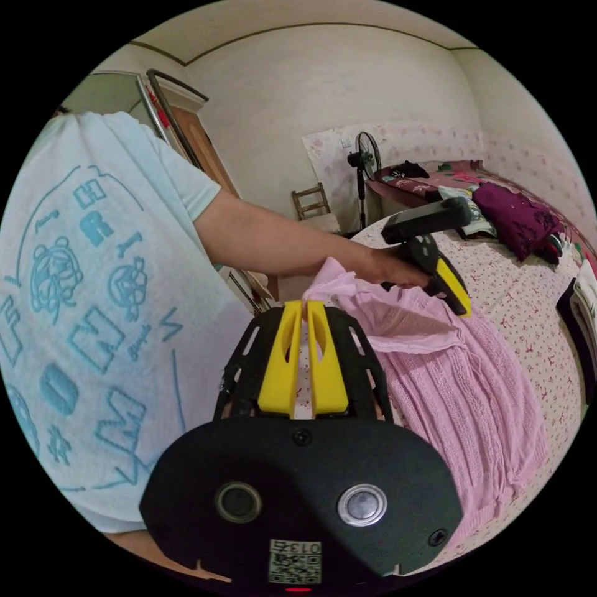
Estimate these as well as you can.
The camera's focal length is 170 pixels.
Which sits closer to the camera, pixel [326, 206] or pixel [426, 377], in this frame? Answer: pixel [426, 377]
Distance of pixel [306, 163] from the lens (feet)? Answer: 5 feet
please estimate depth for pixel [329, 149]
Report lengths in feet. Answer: 5 feet
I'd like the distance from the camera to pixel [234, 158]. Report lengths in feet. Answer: 5 feet
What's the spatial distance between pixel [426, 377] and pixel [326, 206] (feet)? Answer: 6 feet
